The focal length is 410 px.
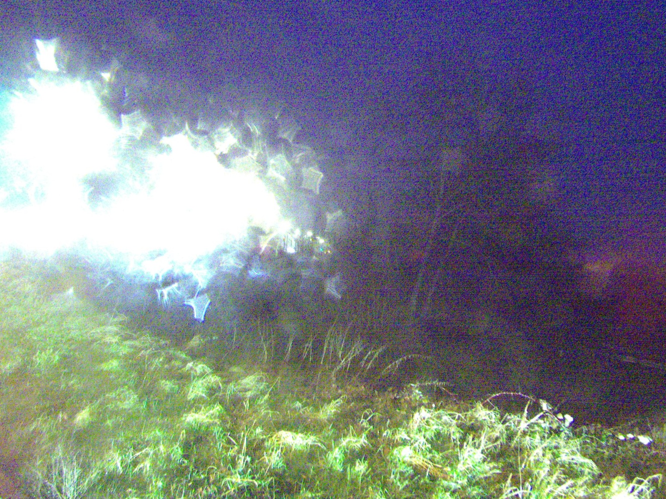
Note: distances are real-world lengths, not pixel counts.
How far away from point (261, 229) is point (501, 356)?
24020 mm

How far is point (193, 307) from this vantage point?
21.8 metres

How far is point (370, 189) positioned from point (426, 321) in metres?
53.3

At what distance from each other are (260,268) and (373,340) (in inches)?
464

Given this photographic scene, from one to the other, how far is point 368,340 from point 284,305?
33.1 feet

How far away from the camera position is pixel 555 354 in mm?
27682

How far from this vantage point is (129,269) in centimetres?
2081

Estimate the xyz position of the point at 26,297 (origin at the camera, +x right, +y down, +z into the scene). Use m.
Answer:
(-5.22, 0.79, 6.79)

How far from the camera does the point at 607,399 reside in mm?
21597

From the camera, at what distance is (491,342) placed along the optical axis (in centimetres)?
2962

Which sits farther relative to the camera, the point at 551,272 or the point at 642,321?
the point at 642,321

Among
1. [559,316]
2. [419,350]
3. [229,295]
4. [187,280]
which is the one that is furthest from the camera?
[559,316]

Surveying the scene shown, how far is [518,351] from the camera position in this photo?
89.3 feet

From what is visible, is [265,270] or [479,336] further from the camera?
[265,270]

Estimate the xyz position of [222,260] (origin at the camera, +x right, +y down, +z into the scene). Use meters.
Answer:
(-8.27, 0.83, 30.35)

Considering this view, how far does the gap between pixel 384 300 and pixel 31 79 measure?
92.6 feet

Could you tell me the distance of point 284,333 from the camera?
23.6m

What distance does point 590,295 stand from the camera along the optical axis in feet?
236

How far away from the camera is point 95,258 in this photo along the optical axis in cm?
1948

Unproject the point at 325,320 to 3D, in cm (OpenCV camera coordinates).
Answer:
(-57, 516, 3074)

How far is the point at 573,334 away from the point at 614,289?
40558 millimetres

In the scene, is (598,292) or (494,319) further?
(598,292)

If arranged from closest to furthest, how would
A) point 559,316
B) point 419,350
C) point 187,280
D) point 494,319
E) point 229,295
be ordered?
point 419,350 < point 187,280 < point 494,319 < point 229,295 < point 559,316
